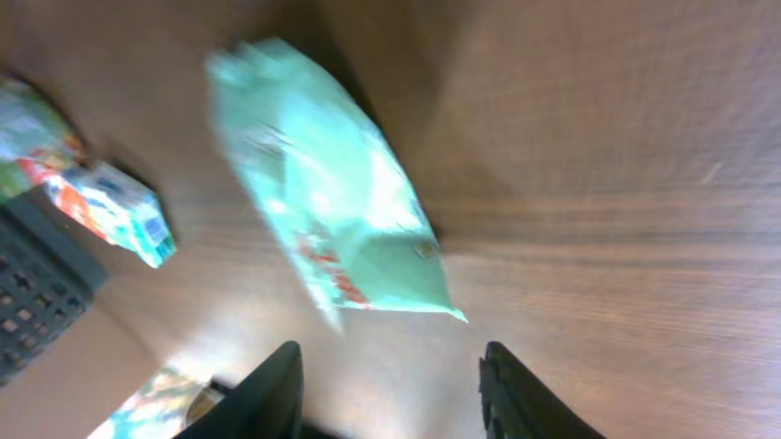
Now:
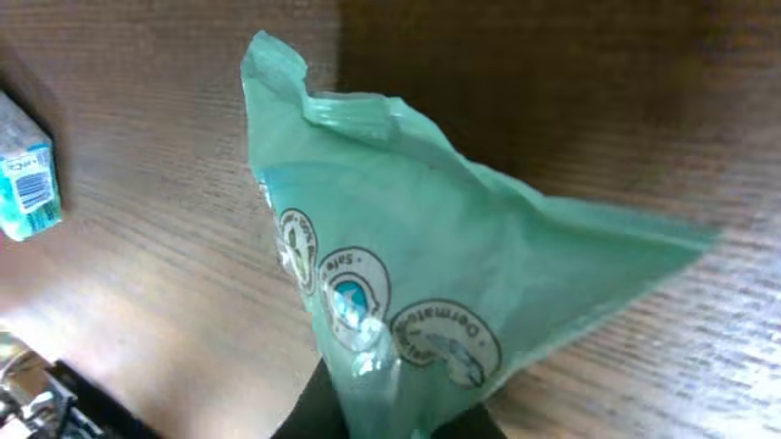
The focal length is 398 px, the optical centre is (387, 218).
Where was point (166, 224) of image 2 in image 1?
[230, 221]
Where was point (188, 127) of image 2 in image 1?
[216, 150]
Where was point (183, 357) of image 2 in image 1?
[279, 325]
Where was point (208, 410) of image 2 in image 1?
[310, 365]
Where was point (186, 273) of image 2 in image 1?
[253, 252]
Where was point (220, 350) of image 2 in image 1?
[294, 304]
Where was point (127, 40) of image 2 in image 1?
[171, 112]
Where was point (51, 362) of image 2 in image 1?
[211, 384]
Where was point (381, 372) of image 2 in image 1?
moved
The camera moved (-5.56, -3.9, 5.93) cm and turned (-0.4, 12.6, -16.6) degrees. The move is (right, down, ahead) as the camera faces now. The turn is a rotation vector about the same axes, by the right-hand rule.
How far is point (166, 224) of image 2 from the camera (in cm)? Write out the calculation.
Same point in image 1: (230, 221)
Lens distortion: small
Corrected for the turn = (230, 221) rotated by (0.4, -12.6, 16.6) degrees = (126, 154)
Shift in y = 154 − 224 = -70 px
Pixels from centre = 154 − 218 = -64 px
Depth = (focal length × move down − pixels from centre × move ahead) ÷ shift = (398 × (-3.9) − (-64) × 5.93) ÷ (-70) = (-1552.2 − (-379.52)) ÷ (-70) = -1172.68 ÷ (-70) = 16.8 cm
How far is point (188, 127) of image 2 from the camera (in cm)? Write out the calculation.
Same point in image 1: (216, 150)
Lens distortion: small
Corrected for the turn = (216, 150) rotated by (0.4, -12.6, 16.6) degrees = (133, 73)
Shift in x = 133 − 188 = -55 px
Pixels from centre = 133 − 387 = -254 px
Depth = (focal length × move right − pixels from centre × move ahead) ÷ shift = (398 × (-5.56) − (-254) × 5.93) ÷ (-55) = (-2212.88 − (-1506.22)) ÷ (-55) = -706.66 ÷ (-55) = 12.8 cm
